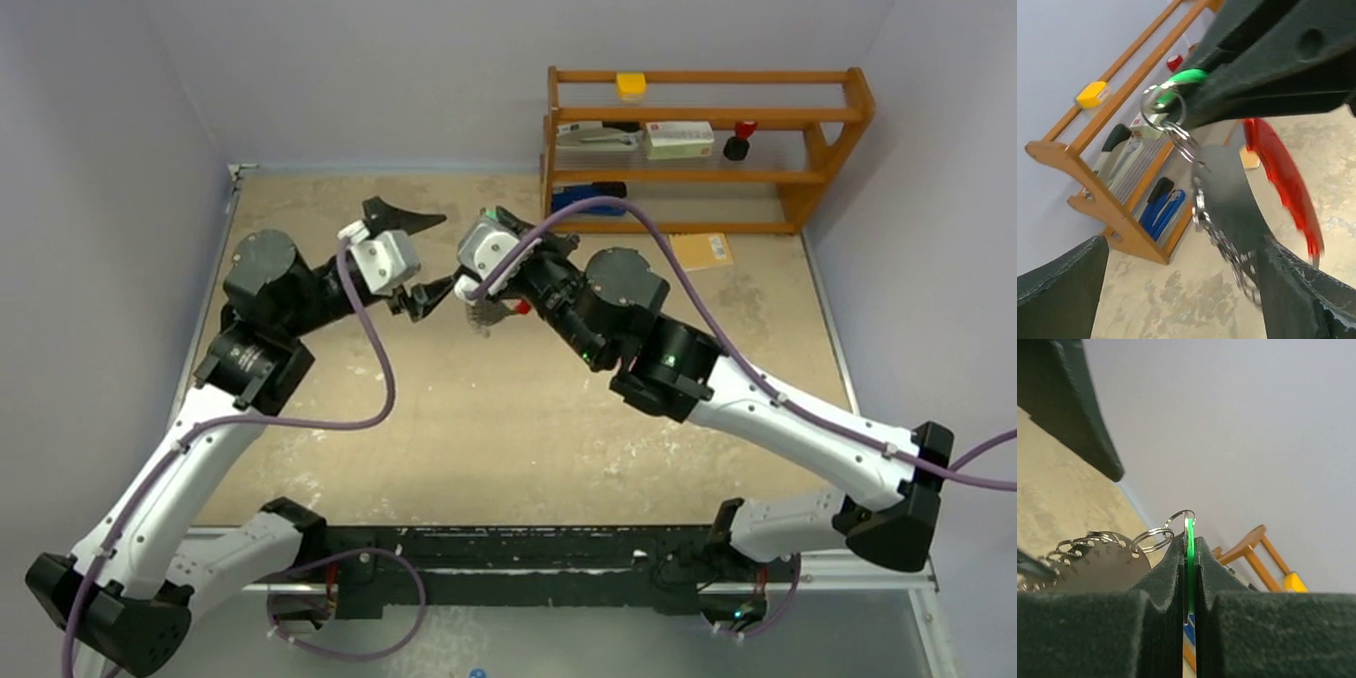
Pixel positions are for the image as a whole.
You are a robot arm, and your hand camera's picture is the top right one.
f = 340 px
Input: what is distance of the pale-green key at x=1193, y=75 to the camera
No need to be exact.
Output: 13 cm.
